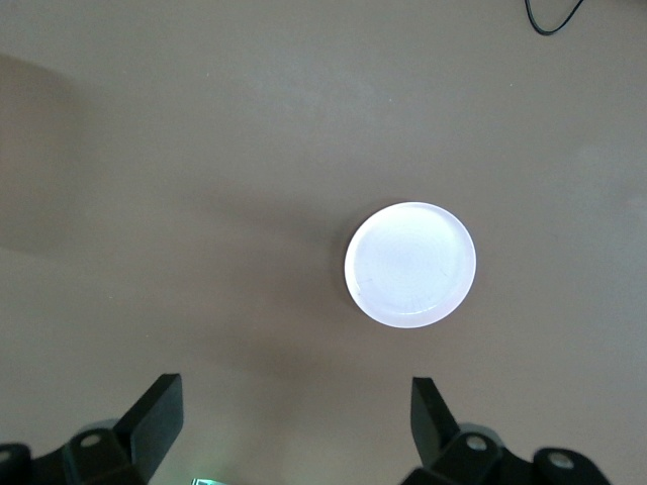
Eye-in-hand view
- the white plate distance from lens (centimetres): 56.4
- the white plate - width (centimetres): 18.5
